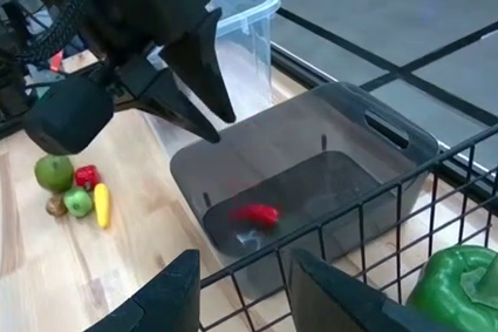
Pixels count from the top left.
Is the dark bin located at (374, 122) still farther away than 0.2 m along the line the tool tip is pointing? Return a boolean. true
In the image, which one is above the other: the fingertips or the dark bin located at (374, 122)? the dark bin located at (374, 122)
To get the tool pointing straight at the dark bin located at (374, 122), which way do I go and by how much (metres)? right: 0.137 m, up: 0.002 m
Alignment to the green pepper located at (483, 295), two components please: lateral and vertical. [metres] right: 0.143 m, down: 0.069 m
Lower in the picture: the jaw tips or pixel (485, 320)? pixel (485, 320)
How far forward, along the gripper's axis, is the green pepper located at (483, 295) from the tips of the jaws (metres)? approx. 0.090 m
